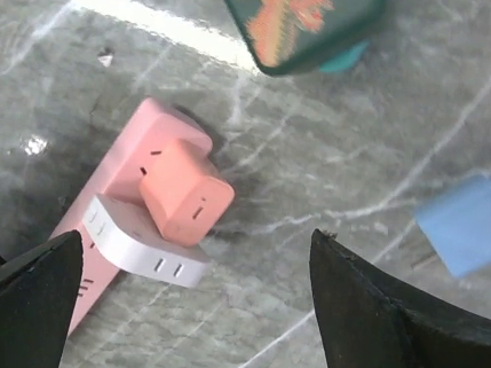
**Question:** Suppose the photo fades out column by column, beginning on the left. Is the white adapter at (141, 240) gone before the middle of the picture?
a: yes
b: no
**Answer:** a

**Question:** Fill the blank with left or right so the sentence is incorrect for the camera view: 'The gripper is not to the ___ of the blue square at (472, 224).'
a: right
b: left
**Answer:** b

**Question:** To help someone find the white adapter at (141, 240), should I tell them to look left of the blue square at (472, 224) in the image?
a: yes
b: no
**Answer:** a

